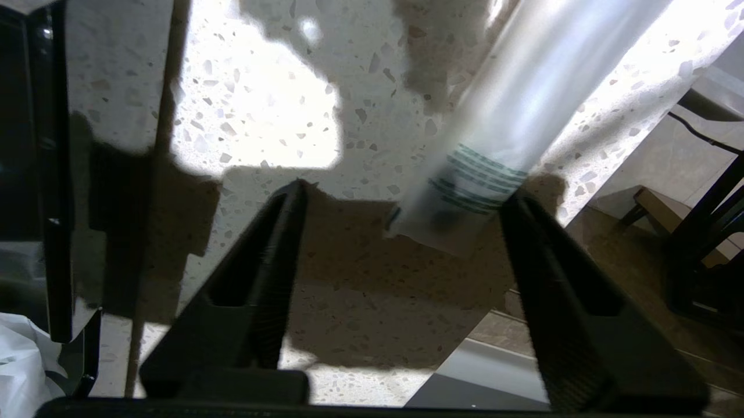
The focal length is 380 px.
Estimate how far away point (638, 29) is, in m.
0.090
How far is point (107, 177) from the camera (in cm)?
11.9
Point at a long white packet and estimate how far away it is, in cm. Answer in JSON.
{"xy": [567, 38], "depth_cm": 8.8}
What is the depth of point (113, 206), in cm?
12.4
